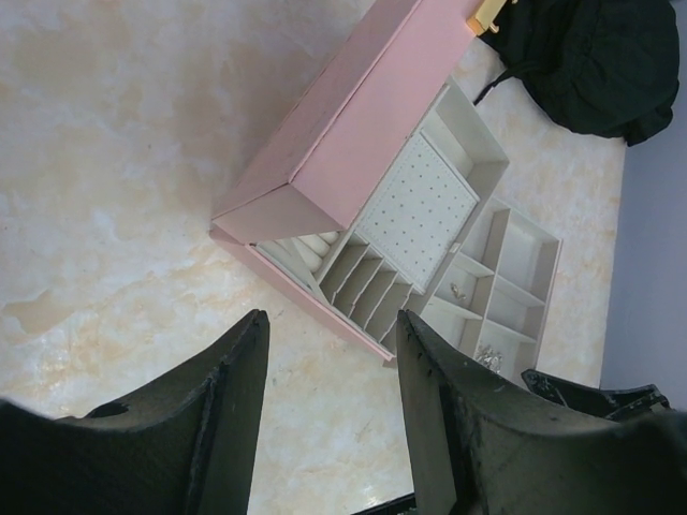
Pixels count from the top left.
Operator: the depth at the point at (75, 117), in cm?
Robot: 32 centimeters
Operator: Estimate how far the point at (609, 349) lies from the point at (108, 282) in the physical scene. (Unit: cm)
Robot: 77 centimeters
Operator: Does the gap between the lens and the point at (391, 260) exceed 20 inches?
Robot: no
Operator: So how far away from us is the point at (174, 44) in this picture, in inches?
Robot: 14 inches
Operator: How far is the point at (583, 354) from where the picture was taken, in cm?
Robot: 73 centimeters
